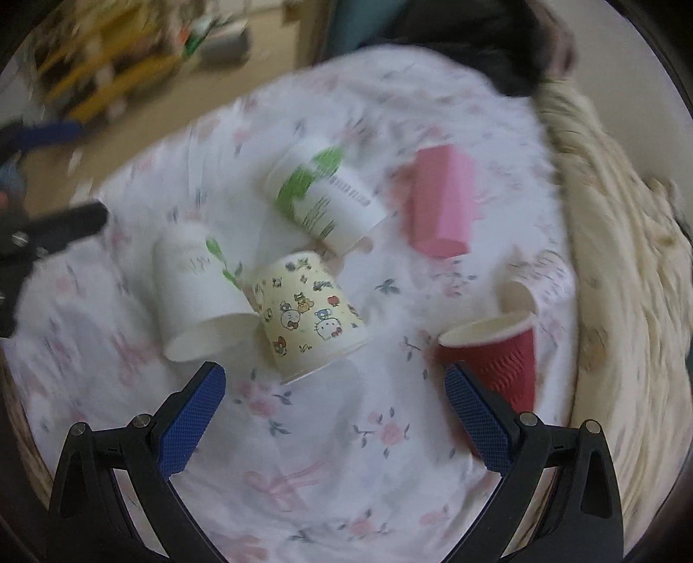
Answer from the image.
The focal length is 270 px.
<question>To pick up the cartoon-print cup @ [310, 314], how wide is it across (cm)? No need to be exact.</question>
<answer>6 cm</answer>
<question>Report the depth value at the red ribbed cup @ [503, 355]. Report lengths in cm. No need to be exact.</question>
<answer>16 cm</answer>
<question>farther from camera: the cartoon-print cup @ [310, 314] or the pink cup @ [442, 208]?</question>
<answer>The pink cup</answer>
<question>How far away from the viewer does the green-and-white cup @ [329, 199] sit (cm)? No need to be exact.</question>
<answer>18 cm</answer>
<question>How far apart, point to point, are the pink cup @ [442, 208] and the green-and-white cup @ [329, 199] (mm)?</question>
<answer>100 mm</answer>
